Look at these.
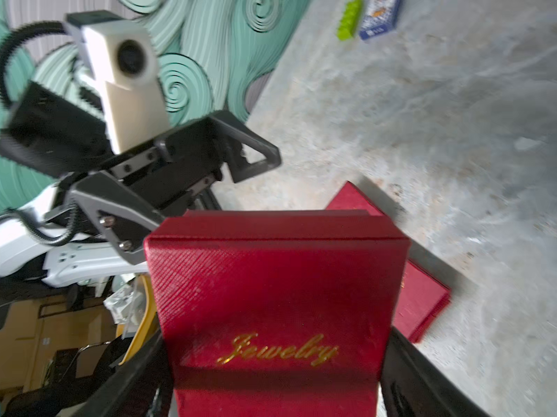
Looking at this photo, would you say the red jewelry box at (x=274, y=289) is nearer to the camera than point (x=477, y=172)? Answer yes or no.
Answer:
Yes
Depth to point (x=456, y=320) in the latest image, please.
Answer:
26.8 cm
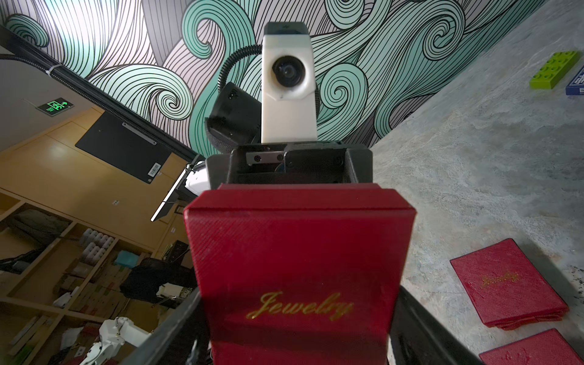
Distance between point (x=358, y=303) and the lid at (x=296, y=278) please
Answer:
2.5 cm
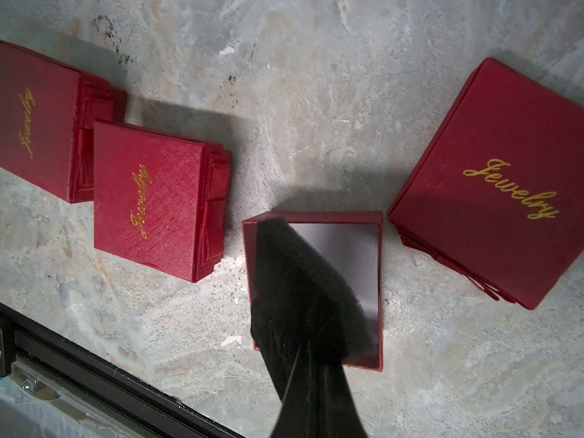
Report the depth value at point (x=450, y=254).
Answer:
12.2 cm
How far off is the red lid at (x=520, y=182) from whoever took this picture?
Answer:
10.8 cm
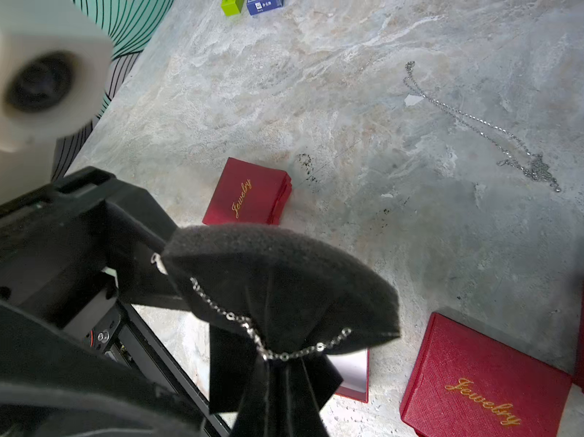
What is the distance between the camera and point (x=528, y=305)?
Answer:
21.8 cm
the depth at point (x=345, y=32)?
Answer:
35.0 cm
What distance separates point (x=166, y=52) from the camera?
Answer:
47.3 cm
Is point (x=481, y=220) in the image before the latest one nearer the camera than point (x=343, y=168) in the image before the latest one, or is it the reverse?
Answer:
Point (x=481, y=220) in the image before the latest one
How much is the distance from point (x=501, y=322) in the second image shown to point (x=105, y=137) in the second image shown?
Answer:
102.9 cm
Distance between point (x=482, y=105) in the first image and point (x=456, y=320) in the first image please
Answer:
24.9 cm
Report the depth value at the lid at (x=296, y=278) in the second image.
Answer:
7.1 cm
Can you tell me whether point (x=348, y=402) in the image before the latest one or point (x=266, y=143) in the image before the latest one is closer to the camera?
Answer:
Point (x=348, y=402) in the image before the latest one
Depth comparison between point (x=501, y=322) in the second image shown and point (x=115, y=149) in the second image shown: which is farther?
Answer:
Point (x=115, y=149) in the second image shown
